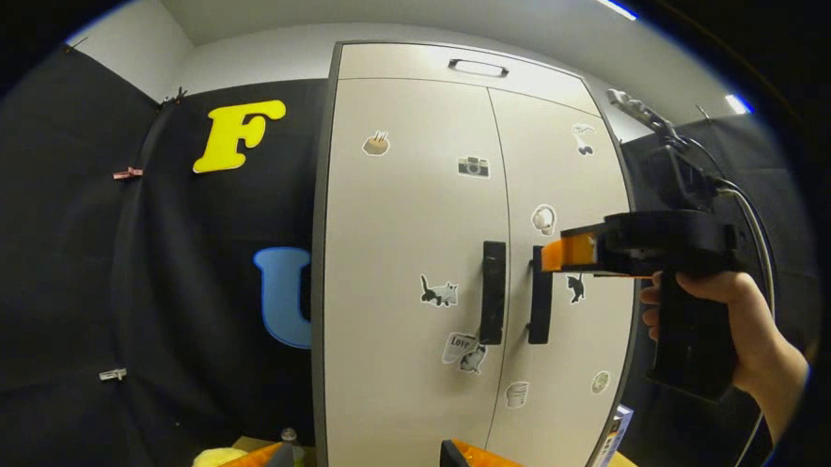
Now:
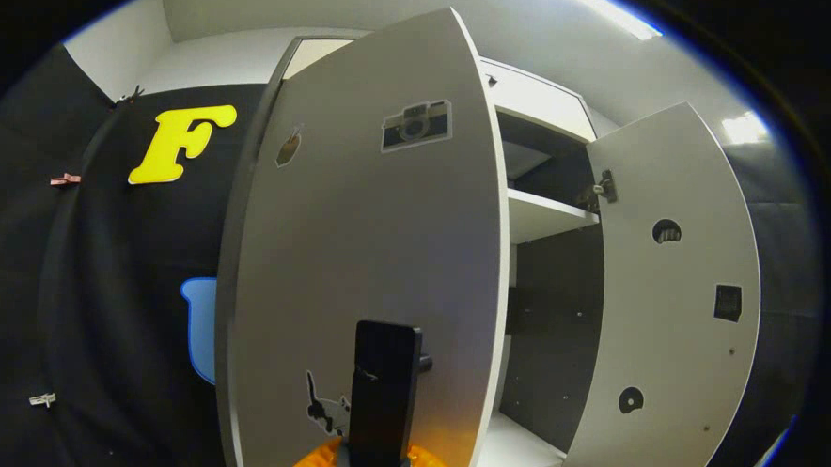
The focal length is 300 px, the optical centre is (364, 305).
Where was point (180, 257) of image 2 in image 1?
[251, 233]
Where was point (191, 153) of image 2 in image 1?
[250, 143]
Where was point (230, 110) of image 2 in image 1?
[279, 104]
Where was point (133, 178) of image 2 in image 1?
[197, 167]
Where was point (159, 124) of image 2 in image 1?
[213, 120]
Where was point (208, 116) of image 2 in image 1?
[259, 110]
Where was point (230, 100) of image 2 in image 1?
[276, 95]
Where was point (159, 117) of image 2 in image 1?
[211, 114]
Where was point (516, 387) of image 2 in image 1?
hidden
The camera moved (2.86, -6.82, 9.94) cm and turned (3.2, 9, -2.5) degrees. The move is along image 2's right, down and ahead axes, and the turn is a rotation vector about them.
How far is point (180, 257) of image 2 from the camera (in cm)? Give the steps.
In image 1: (251, 233)
Lens distortion: too large to triangulate
Depth by eye ≈ 64.2 cm
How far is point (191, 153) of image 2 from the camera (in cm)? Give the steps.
In image 1: (250, 143)
Lens distortion: too large to triangulate
Depth by eye ≈ 62.3 cm
